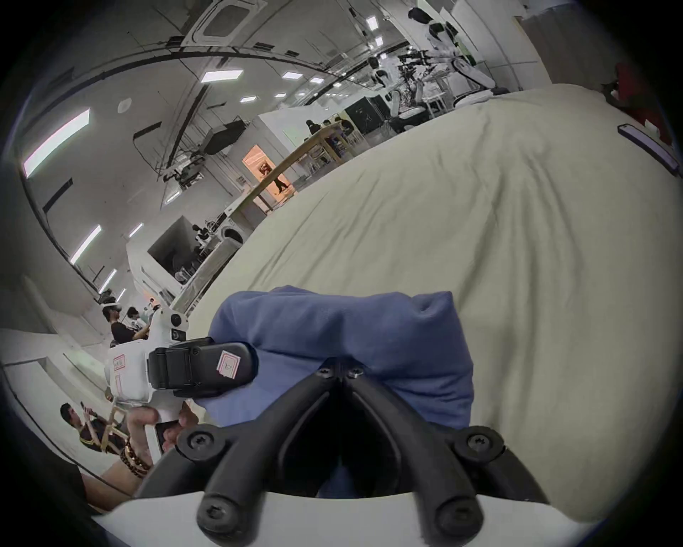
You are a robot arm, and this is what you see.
farther from camera: the point at (253,124) or the point at (205,322)?
the point at (253,124)

camera distance: the point at (434,317) less than the point at (175,292)?
yes

Depth estimate for the point at (187,292), please. A rough figure will do. Write numbers in words.
fifty-nine inches

What depth does the camera see the point at (414,163) at? A rough figure will do. Write numbers in words.
fourteen inches

